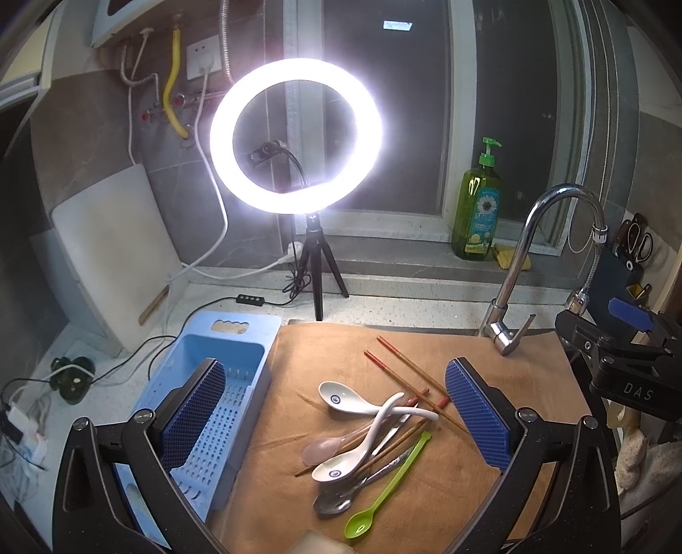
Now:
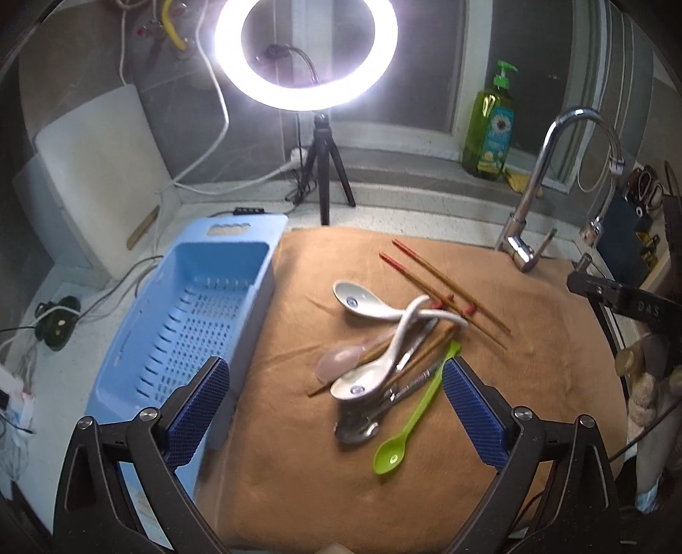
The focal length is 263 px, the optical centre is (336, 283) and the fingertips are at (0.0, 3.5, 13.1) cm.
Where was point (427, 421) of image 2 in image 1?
[393, 499]
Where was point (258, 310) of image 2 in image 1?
[256, 400]
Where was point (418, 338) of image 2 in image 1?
[391, 431]
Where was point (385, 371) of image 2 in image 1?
[360, 459]
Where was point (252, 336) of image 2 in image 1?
[251, 421]
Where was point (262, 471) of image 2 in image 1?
[255, 530]
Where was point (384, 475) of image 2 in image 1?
[354, 539]
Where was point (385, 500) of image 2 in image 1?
out of view
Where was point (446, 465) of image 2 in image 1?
[409, 534]
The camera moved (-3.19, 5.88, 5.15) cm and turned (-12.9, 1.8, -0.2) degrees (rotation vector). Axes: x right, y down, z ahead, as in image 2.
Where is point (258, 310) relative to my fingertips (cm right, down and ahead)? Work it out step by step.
Match in image 1: (256, 400)
Lens distortion: too large to triangulate
Estimated depth ~ 29.5 cm
Right of the camera ~ -9.1 cm
Down from the camera ~ 3.1 cm
From the fingertips = (right, down, depth) - fingertips = (-9.1, 3.1, 29.5) - (0.0, 3.5, 13.1) = (-9.1, -0.4, 16.4) cm
Between the fingers? no
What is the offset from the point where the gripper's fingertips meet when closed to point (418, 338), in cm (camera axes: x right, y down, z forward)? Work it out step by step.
Match in image 1: (391, 431)
Lens distortion: too large to triangulate
Estimated depth ~ 29.2 cm
Right of the camera ~ 9.6 cm
Down from the camera ~ 6.5 cm
From the fingertips = (right, down, depth) - fingertips = (9.6, 6.5, 29.2) - (0.0, 3.5, 13.1) = (9.6, 3.0, 16.1) cm
Between the fingers? no
